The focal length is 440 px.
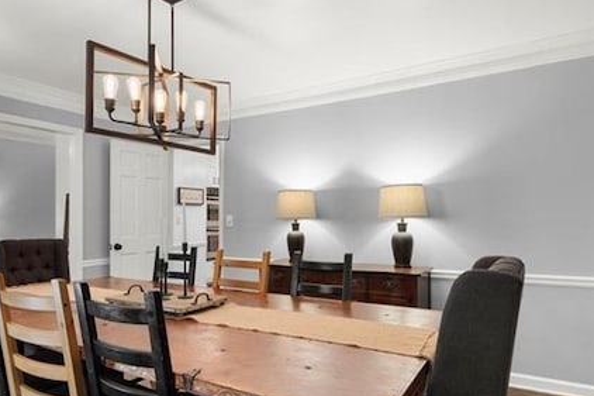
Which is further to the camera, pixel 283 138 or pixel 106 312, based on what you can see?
pixel 283 138

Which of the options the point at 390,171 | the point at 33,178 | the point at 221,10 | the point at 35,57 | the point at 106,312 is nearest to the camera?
the point at 106,312

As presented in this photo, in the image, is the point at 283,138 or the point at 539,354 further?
the point at 283,138

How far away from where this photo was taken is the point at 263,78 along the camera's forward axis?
395 cm

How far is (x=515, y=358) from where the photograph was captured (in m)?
3.46

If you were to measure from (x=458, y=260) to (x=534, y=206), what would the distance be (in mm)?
644

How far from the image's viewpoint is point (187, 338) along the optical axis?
5.09ft

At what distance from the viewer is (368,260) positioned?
397cm

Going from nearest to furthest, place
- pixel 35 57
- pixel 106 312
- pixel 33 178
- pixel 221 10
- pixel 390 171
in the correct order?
1. pixel 106 312
2. pixel 221 10
3. pixel 35 57
4. pixel 390 171
5. pixel 33 178

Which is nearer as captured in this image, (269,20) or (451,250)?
(269,20)

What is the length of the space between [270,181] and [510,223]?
211 cm

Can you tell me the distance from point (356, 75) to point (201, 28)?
1540 mm

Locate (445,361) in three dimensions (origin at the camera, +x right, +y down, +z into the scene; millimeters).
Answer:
(374, 420, 1167)

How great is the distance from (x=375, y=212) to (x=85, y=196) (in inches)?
111

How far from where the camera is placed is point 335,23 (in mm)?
2929

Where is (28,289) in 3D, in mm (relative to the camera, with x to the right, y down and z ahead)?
(-1618, 550, 2473)

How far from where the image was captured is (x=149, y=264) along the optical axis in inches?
191

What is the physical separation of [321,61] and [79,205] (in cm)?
267

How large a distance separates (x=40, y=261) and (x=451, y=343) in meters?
2.84

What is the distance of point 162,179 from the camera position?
5052 millimetres

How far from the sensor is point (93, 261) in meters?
4.31

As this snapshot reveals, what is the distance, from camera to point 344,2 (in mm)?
2645

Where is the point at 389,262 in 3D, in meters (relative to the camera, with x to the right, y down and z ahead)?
(0.77, 0.56, 3.90)
